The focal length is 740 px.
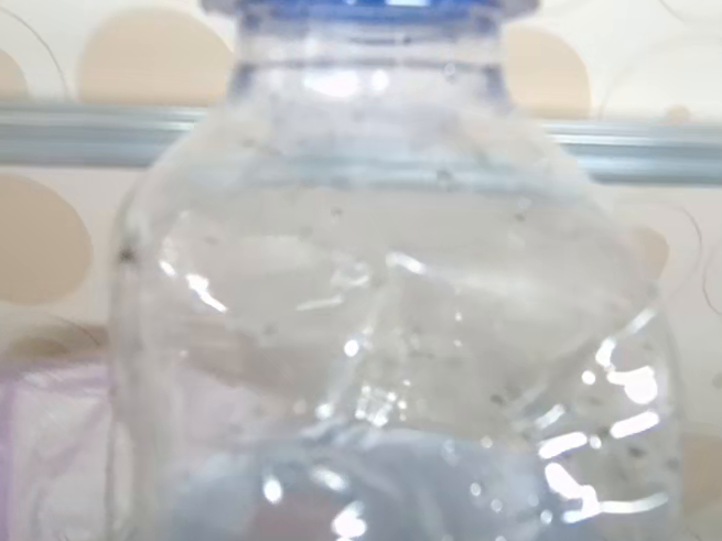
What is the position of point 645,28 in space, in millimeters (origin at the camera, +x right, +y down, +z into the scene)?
(173, -139, 447)

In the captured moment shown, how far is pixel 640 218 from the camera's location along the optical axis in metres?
0.532

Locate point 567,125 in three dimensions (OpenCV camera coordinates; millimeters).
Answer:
(131, -87, 468)

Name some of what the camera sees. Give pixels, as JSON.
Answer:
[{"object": "clear plastic bottle", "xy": [384, 377]}]

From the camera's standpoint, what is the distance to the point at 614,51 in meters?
0.455

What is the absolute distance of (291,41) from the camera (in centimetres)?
7.1

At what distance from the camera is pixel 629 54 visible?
457 mm

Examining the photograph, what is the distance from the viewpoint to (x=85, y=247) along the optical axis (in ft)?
1.734

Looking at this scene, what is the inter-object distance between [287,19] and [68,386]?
43.0 centimetres

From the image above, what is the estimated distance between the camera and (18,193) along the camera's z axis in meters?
0.502

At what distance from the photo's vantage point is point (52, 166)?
492 millimetres

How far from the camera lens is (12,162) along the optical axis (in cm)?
45.9
